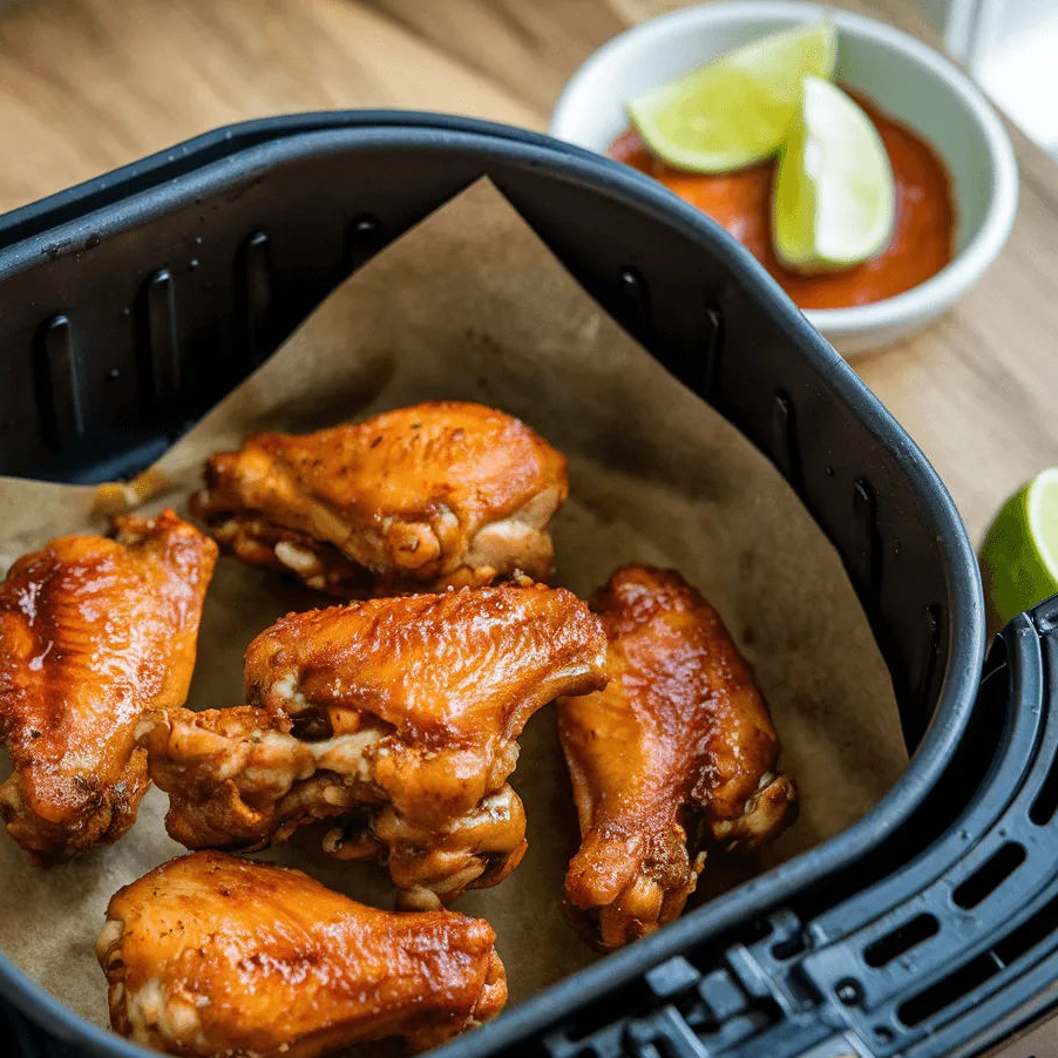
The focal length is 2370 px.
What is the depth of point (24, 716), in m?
0.492
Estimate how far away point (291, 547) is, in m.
0.529
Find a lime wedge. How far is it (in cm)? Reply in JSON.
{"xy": [734, 102], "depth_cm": 60.7}
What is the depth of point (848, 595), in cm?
50.7
